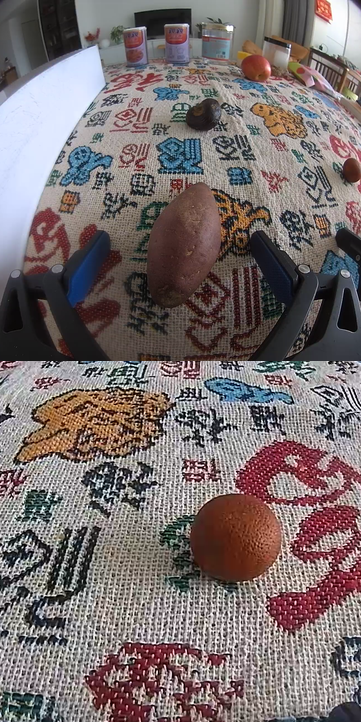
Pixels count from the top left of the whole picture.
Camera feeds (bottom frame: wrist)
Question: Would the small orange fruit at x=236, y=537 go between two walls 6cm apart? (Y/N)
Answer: Y

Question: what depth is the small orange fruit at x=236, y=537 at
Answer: The camera is separated from the small orange fruit at x=236, y=537 by 5in.

